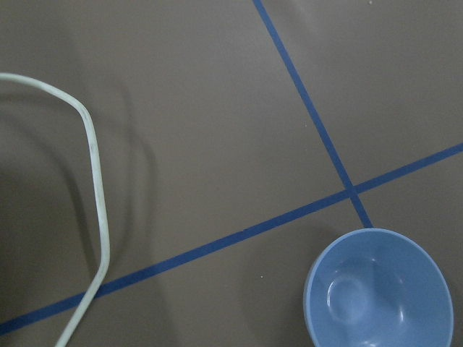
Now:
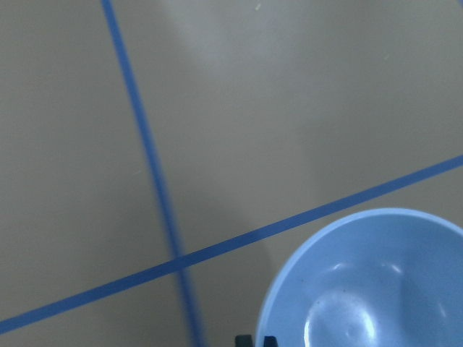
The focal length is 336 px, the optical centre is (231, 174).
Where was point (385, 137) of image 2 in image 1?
out of view
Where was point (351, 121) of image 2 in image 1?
out of view
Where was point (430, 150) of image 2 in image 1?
out of view
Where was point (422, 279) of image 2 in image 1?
out of view
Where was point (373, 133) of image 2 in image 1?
out of view
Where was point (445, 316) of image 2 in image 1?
out of view
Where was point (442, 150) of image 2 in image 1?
out of view
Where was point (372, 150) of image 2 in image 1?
out of view
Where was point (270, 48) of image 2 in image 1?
out of view
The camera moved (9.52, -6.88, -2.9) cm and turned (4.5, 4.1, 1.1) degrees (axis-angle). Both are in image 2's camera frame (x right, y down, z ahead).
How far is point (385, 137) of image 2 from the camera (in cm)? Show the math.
In image 1: out of view, so can't triangulate
Depth by eye ≈ 32.9 cm
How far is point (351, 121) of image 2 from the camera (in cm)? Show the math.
In image 1: out of view, so can't triangulate
Depth by eye ≈ 33.1 cm
